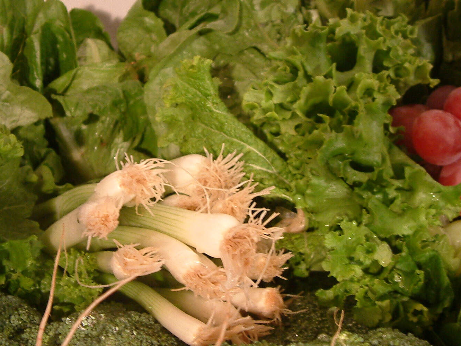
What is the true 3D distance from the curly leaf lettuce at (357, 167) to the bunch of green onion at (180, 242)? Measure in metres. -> ~0.08 m
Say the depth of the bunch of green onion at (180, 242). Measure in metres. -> ~0.27 m
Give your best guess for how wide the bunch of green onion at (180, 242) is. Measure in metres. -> ~0.07 m
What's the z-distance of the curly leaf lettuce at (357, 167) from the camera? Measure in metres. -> ~0.26 m
